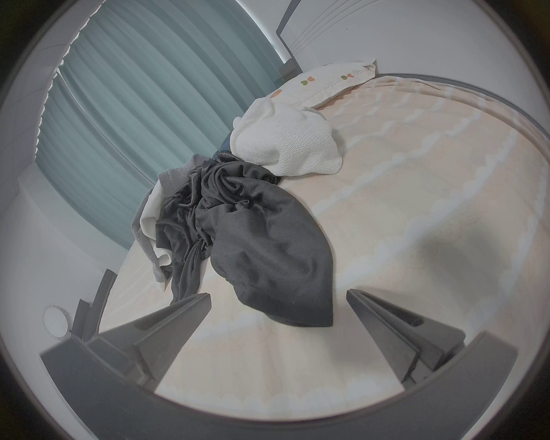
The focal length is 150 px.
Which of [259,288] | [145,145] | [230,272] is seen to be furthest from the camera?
[145,145]

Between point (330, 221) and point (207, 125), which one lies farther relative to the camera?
point (207, 125)

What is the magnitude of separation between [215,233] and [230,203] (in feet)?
0.157

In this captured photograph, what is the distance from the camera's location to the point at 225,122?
113.3 cm

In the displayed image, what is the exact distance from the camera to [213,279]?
184 mm

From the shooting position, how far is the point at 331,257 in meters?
0.116

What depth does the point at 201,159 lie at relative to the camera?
0.305 metres

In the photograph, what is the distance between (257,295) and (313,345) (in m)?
0.059

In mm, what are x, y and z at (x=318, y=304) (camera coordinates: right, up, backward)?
(31, -59, -94)

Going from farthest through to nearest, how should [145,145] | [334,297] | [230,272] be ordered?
[145,145] → [230,272] → [334,297]

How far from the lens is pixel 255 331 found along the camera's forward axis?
112mm

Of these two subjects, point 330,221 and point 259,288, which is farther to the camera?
point 330,221

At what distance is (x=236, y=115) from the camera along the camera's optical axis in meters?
1.112

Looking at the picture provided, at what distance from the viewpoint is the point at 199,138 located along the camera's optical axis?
1.174 meters

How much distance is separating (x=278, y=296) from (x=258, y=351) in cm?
5.3

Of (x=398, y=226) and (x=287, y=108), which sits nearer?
(x=398, y=226)

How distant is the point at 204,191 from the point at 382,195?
0.239m

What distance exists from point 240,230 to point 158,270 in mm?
222

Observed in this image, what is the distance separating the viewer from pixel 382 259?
3.69 inches

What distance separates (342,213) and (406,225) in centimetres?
5.9

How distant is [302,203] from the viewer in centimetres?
18.1

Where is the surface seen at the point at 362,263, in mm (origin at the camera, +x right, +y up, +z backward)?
(67, -33, -101)

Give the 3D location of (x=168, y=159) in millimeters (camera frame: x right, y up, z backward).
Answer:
(-1054, 607, -1231)
